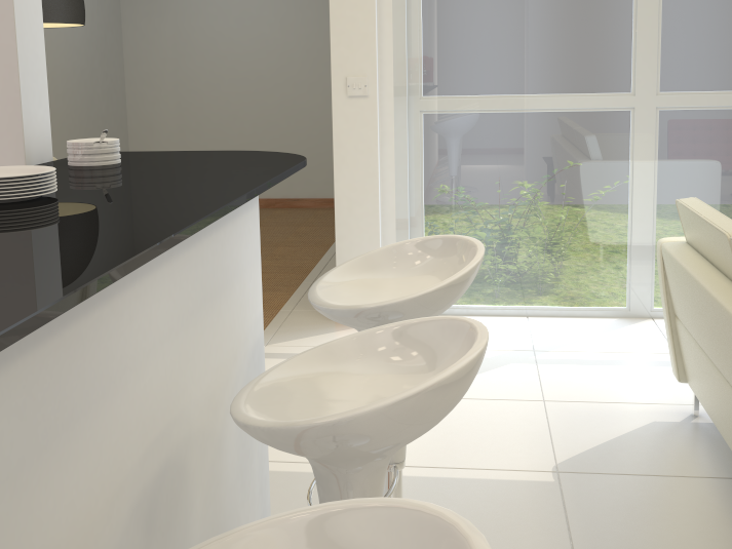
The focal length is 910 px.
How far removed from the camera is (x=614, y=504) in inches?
122

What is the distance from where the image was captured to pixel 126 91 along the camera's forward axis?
943cm

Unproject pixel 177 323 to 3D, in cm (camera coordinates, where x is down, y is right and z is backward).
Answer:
(9, -36, -173)

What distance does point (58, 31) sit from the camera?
786 centimetres

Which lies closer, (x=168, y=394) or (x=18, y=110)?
(x=168, y=394)

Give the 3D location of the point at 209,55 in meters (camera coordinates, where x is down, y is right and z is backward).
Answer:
(-2.26, -1.61, -9.23)

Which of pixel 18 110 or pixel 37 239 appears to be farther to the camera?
pixel 18 110

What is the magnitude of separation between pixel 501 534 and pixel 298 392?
1.53 m

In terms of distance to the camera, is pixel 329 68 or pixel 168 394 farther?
pixel 329 68

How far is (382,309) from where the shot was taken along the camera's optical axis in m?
2.08

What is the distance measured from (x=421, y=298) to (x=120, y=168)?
0.85m

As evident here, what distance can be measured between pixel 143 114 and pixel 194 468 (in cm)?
813

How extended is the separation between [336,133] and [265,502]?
2.92m

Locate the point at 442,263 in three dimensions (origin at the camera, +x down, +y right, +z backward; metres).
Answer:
(-0.03, 0.20, -2.39)

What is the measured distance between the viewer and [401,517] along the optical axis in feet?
3.27

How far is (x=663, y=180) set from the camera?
505 cm

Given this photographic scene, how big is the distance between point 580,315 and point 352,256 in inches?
53.3

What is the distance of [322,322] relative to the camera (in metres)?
5.26

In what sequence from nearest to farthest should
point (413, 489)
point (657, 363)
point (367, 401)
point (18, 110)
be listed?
point (367, 401) → point (18, 110) → point (413, 489) → point (657, 363)

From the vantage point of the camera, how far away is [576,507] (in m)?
3.08

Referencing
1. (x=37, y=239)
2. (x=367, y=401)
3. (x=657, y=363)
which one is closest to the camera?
(x=37, y=239)

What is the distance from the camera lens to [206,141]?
31.0ft

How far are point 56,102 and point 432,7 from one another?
425cm
